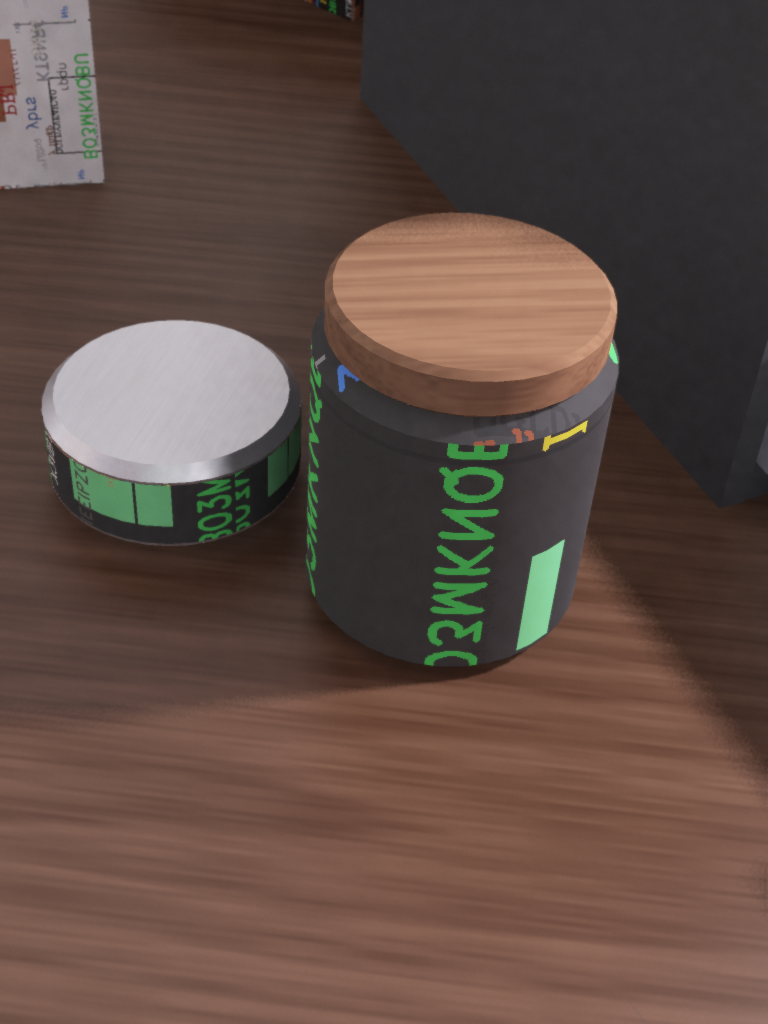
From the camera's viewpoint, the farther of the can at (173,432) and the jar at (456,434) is the can.
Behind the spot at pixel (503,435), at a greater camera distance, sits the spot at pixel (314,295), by 207 millimetres.
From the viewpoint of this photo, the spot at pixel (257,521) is 468 millimetres away.
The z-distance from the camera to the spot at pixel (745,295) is 449 millimetres.
